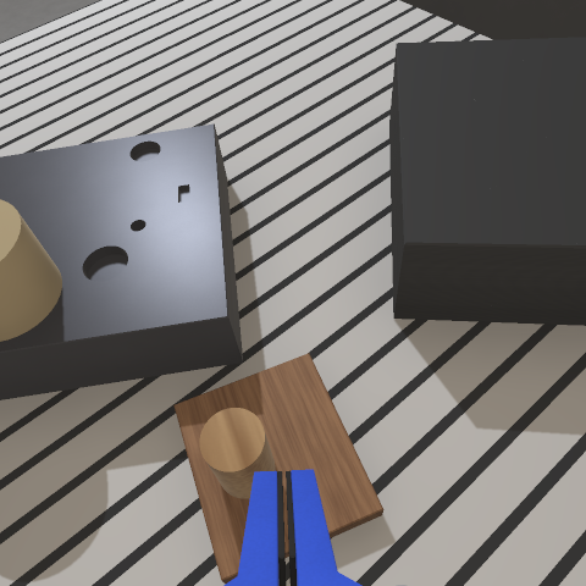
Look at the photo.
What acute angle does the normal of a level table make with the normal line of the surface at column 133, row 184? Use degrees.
0°
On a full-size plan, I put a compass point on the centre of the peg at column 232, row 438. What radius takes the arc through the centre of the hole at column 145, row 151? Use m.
0.181 metres
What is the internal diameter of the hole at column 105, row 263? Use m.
0.022 metres
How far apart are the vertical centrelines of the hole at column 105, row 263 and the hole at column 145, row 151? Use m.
0.082 metres
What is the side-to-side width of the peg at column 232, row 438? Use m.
0.024 metres
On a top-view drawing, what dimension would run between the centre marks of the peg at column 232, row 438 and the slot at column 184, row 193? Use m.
0.138 metres
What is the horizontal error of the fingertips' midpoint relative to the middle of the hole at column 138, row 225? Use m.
0.157 metres
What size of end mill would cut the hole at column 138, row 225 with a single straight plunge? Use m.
0.008 metres
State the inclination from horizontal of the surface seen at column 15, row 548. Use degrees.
0°
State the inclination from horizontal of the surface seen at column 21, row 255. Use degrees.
90°
